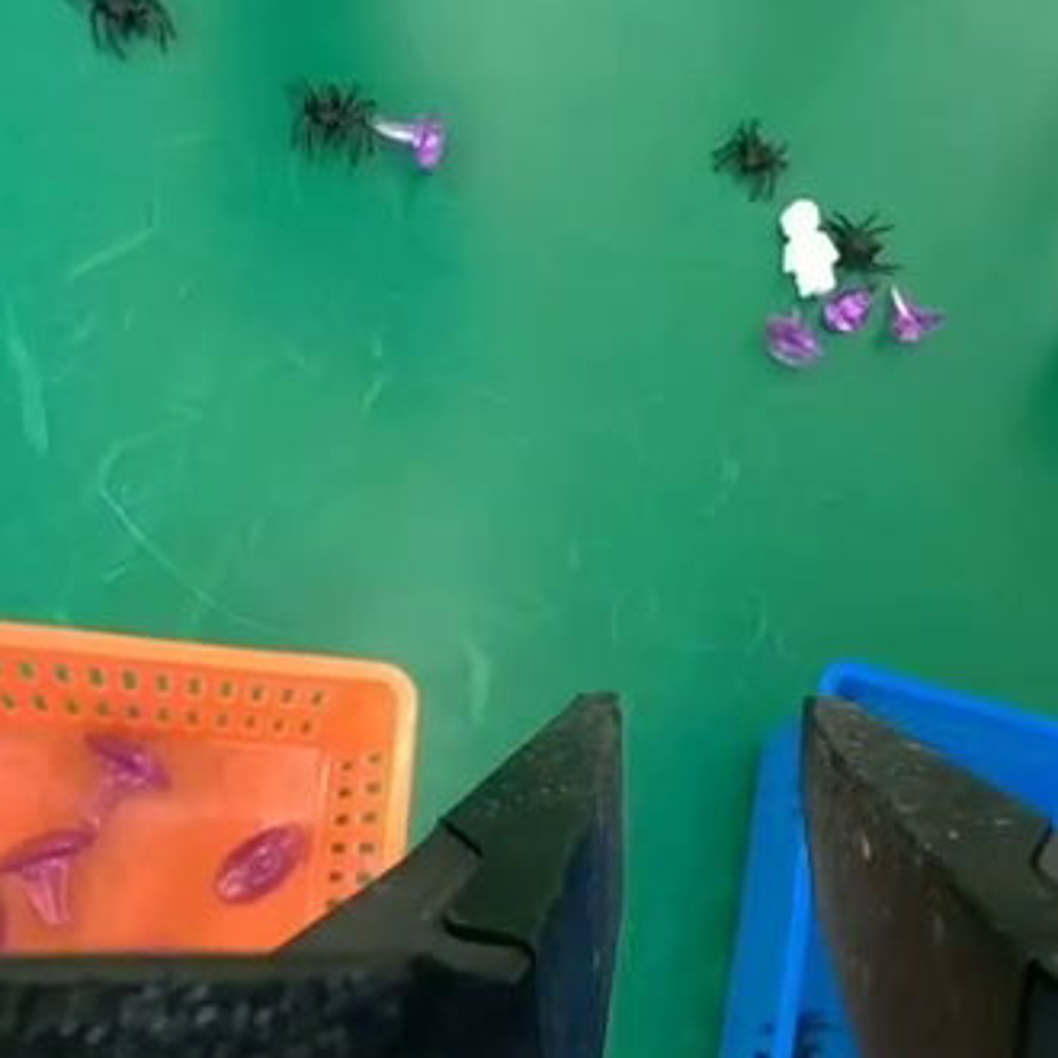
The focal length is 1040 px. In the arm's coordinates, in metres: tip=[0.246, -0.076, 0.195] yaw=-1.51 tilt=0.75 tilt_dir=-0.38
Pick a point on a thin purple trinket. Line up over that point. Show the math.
Thin purple trinket: at (267, 854)
Where the gripper would land: (395, 836)
Offset right in the picture ≈ -0.033 m
Offset up in the picture ≈ -0.006 m
Picture right, in the arm's axes = (cos(yaw), sin(yaw)) = (cos(-1.51), sin(-1.51)) = (0.061, -0.998)
Picture up, in the arm's axes = (-sin(yaw), cos(yaw)) = (0.998, 0.061)
Move = offset right · picture right + offset up · picture up = -0.033 · (0.061, -0.998) + (-0.006) · (0.998, 0.061) = (-0.008, 0.033) m
Goal = tip + move = (0.246, -0.076) + (-0.008, 0.033) = (0.238, -0.043) m
Distance to move = √((-0.008)² + 0.033²) = 0.034 m
Lined up before the move (within 0.02 m)? 0.034 ≥ 0.02, so no
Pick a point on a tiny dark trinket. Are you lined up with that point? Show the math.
Tiny dark trinket: at (751, 158)
Where the gripper would land: (395, 836)
Offset right in the picture ≈ 0.115 m
Offset up in the picture ≈ 0.249 m
Picture right, in the arm's axes = (cos(yaw), sin(yaw)) = (cos(-1.51), sin(-1.51)) = (0.061, -0.998)
Picture up, in the arm's axes = (-sin(yaw), cos(yaw)) = (0.998, 0.061)
Move = offset right · picture right + offset up · picture up = 0.115 · (0.061, -0.998) + 0.249 · (0.998, 0.061) = (0.256, -0.100) m
Goal = tip + move = (0.246, -0.076) + (0.256, -0.100) = (0.502, -0.176) m
Distance to move = √(0.256² + (-0.100)²) = 0.275 m
Lined up (within 0.02 m)? 0.275 ≥ 0.02, so no
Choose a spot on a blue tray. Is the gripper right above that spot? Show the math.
Blue tray: at (1049, 761)
Where the gripper would land: (395, 836)
Offset right in the picture ≈ 0.188 m
Offset up in the picture ≈ 0.023 m
Picture right, in the arm's axes = (cos(yaw), sin(yaw)) = (cos(-1.51), sin(-1.51)) = (0.061, -0.998)
Picture up, in the arm's axes = (-sin(yaw), cos(yaw)) = (0.998, 0.061)
Move = offset right · picture right + offset up · picture up = 0.188 · (0.061, -0.998) + 0.023 · (0.998, 0.061) = (0.034, -0.186) m
Goal = tip + move = (0.246, -0.076) + (0.034, -0.186) = (0.280, -0.262) m
Distance to move = √(0.034² + (-0.186)²) = 0.189 m
Lined up (within 0.02 m)? 0.189 ≥ 0.02, so no
